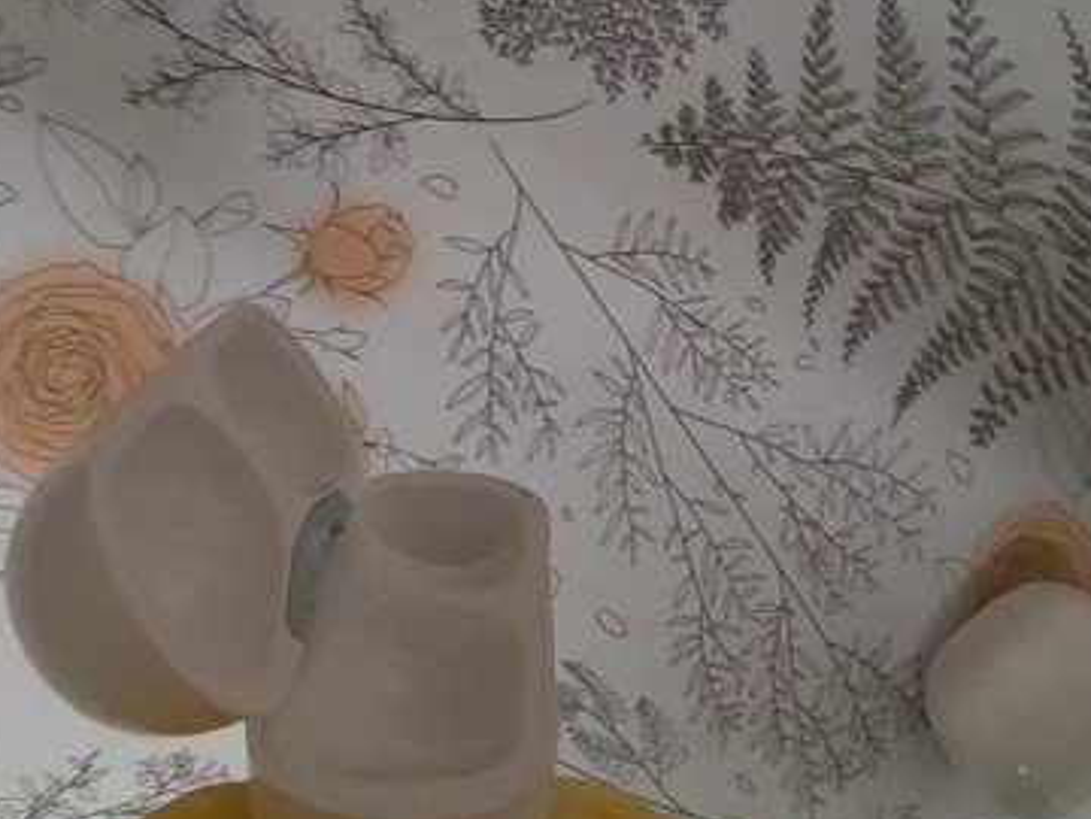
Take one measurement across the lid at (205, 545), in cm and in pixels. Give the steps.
Real size ≈ 2.2 cm
Endpoints: (96, 431), (301, 646)
Size in pixels = √((301 - 96)² + (646 - 431)²) = 297 px
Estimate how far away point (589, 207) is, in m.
0.232
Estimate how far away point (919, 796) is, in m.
0.258
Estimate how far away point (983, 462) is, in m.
0.261
